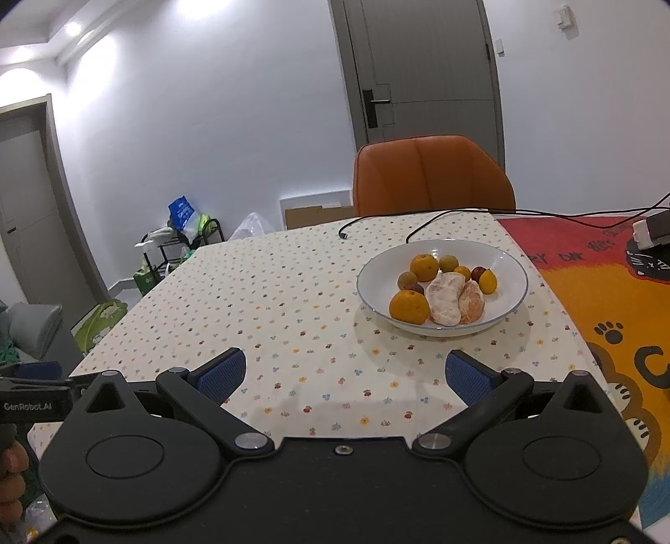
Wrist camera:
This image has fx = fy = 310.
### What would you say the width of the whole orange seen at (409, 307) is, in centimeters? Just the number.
4.3

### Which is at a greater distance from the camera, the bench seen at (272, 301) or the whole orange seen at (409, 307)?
bench

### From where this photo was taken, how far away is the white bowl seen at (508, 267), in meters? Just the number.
0.364

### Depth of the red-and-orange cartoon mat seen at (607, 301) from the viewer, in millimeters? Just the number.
307

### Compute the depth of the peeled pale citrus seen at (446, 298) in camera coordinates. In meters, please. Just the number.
0.345

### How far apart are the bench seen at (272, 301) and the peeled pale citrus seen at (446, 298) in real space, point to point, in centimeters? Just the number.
24.8

